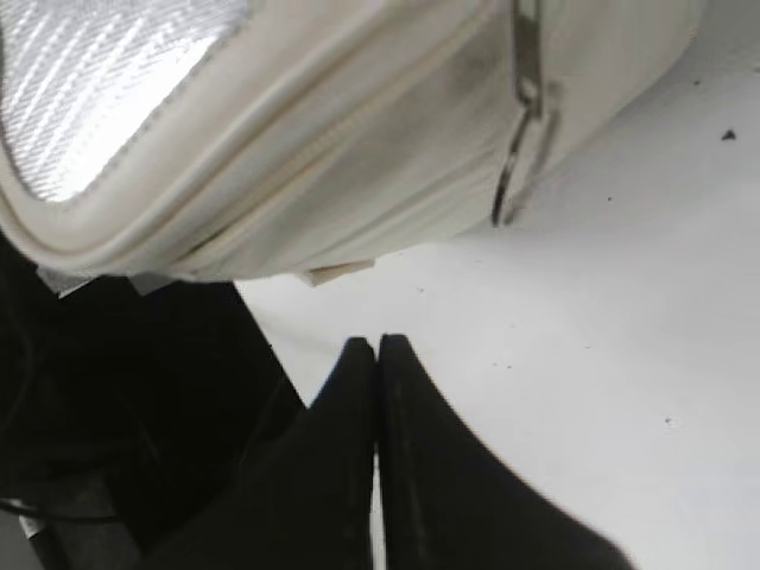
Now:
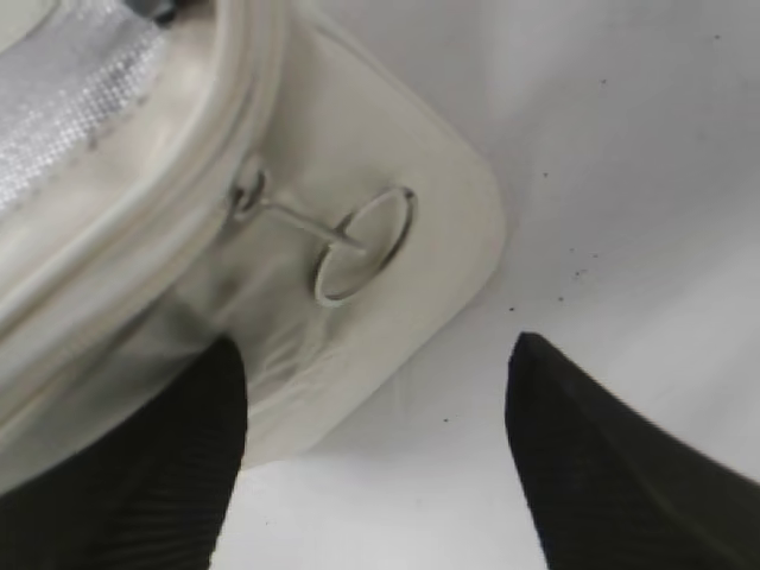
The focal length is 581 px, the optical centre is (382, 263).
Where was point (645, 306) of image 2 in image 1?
out of view
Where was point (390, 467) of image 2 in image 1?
[544, 261]
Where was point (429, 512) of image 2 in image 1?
[582, 301]
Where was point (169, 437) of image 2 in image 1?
on the gripper
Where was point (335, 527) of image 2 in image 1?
[488, 310]
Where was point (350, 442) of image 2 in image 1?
[505, 237]
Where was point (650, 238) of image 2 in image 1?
out of view
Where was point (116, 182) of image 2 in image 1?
out of view
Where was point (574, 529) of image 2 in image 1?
on the gripper
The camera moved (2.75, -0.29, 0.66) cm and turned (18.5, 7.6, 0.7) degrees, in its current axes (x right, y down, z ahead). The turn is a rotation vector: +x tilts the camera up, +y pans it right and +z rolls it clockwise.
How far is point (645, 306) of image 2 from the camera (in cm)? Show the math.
In image 1: out of view, so can't triangulate
Depth: about 16.9 cm
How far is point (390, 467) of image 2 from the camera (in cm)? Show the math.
In image 1: (544, 261)
Lens distortion: small
With the camera's turn undone = (544, 261) rotated by (-18.5, -7.6, -0.7) degrees = (470, 451)
Parallax in x = 470 - 390 = 80 px
Pixels from centre = 470 - 382 = 88 px
Depth = (focal length * move right - pixels from centre * move ahead) / parallax = (581 * 2.75 - 88 * 0.66) / 80 = (1597.75 - 58.08) / 80 = 1539.67 / 80 = 19.2 cm
